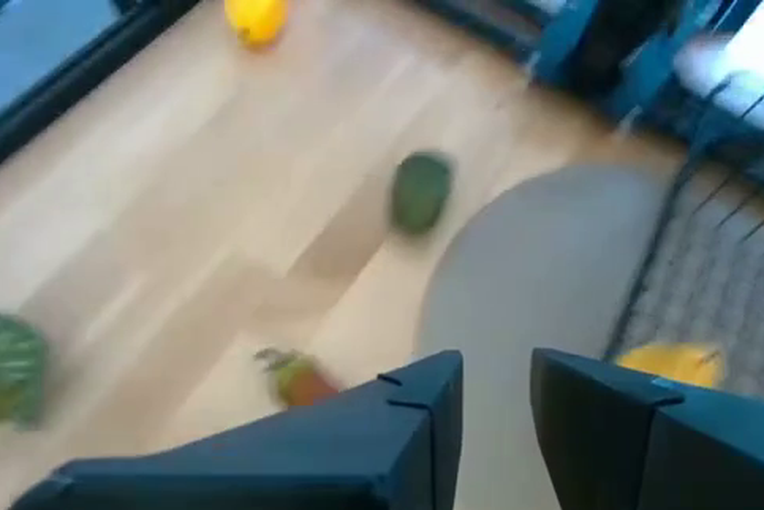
Is the gripper currently to the right of the green stem located at (298,377), so that it must move left?
Answer: Yes
what depth is the green stem located at (298,377) at
In cm, please. Just the number.
Answer: 34.8
